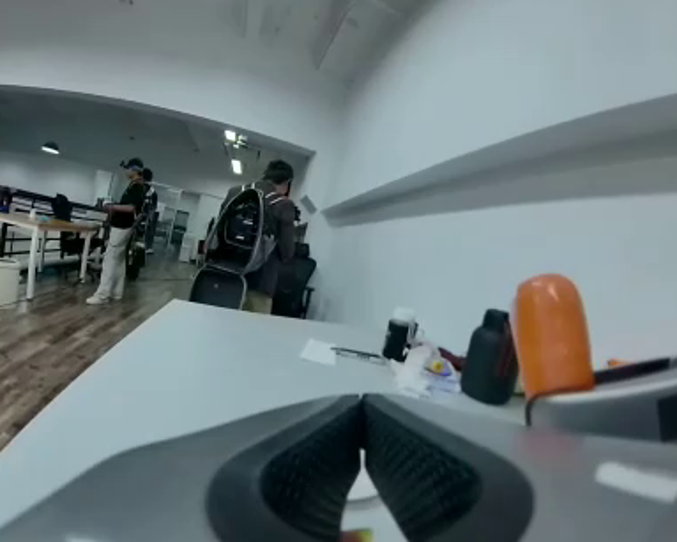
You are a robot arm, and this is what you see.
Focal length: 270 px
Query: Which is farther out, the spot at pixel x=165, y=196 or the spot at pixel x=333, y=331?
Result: spot at pixel x=165, y=196
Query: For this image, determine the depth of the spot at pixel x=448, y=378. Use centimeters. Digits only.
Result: 61.1
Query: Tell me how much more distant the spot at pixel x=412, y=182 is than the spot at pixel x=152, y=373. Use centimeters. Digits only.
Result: 88.9
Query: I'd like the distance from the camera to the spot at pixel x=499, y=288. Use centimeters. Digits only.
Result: 79.6
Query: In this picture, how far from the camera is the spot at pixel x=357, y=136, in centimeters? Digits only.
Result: 205.4
